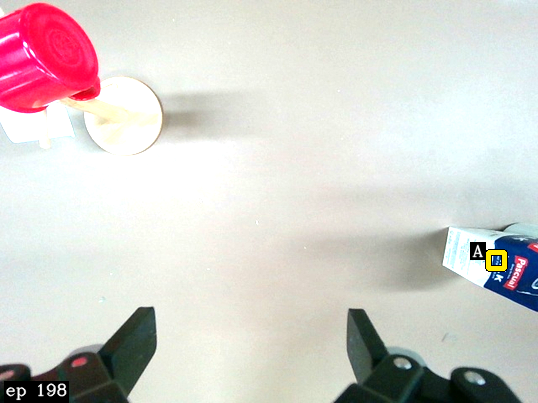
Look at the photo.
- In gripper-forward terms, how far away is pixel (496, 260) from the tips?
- About 29.0 centimeters
